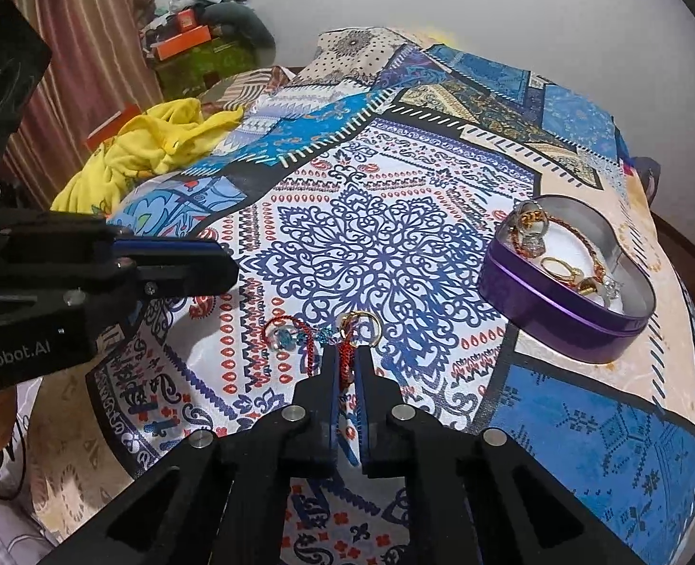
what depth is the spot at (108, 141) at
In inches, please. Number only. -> 17.5
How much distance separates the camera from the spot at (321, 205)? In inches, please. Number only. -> 7.5
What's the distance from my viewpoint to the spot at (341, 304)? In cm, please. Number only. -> 14.5
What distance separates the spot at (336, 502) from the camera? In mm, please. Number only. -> 85
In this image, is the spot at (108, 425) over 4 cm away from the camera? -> yes
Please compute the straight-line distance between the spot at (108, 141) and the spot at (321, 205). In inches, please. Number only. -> 25.3
